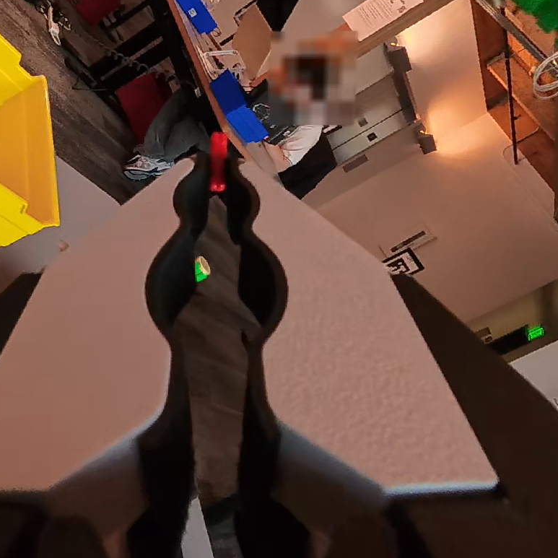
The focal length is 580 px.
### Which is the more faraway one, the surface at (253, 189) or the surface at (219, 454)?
Between the surface at (253, 189) and the surface at (219, 454), the one lying at greater depth is the surface at (219, 454).

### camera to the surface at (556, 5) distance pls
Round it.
The distance between the camera and the surface at (556, 5) comes out to 0.1 metres.

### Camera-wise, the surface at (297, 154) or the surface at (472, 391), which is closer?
For the surface at (297, 154) versus the surface at (472, 391), closer to the camera is the surface at (472, 391).

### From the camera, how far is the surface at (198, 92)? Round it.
The range from the camera to the surface at (198, 92) is 2.5 metres.

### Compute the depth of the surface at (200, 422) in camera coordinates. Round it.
Looking through the camera, the surface at (200, 422) is about 2.5 metres away.

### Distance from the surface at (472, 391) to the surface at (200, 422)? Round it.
A straight line from the surface at (200, 422) to the surface at (472, 391) would be 2.5 metres long.

